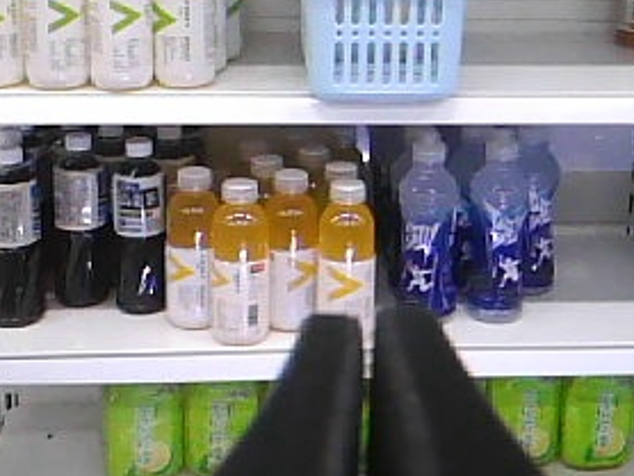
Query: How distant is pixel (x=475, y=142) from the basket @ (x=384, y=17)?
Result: approximately 0.272 m
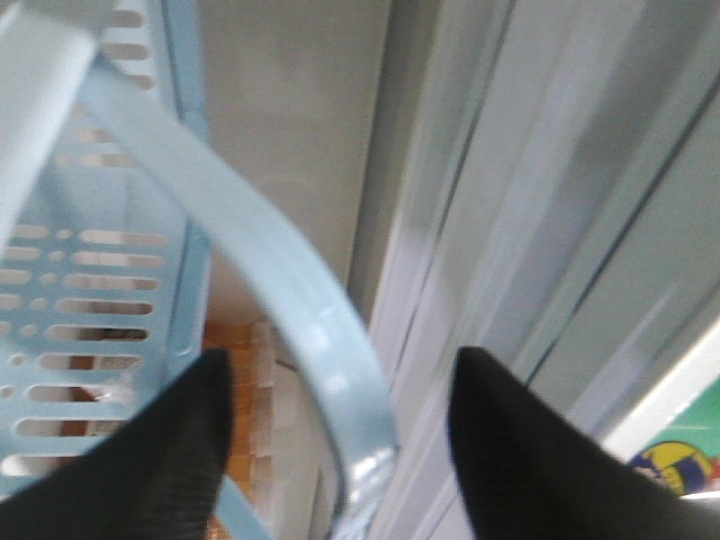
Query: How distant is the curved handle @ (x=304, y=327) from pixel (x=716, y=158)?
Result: approximately 0.091 m
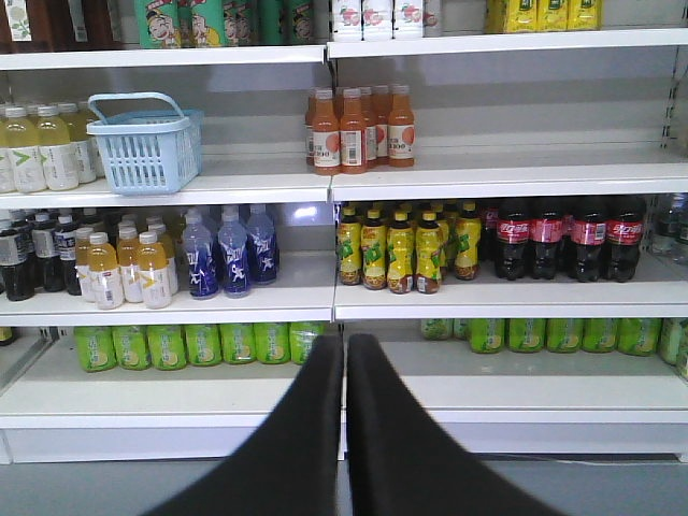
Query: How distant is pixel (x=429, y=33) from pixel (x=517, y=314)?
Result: approximately 0.703 m
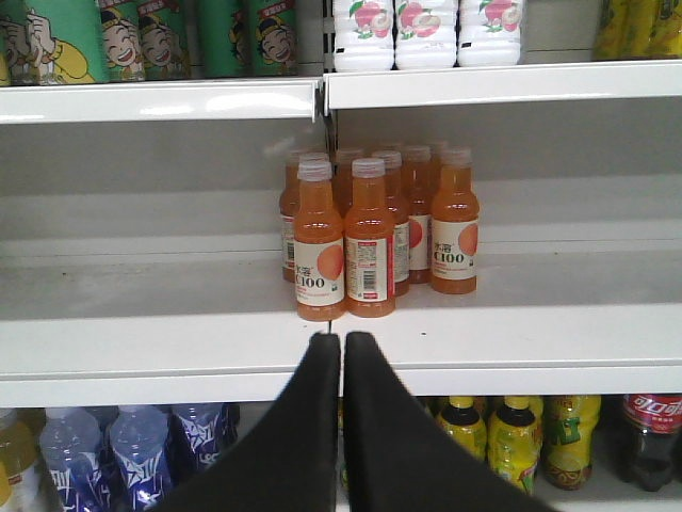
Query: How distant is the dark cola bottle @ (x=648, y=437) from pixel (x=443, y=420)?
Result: approximately 0.306 m
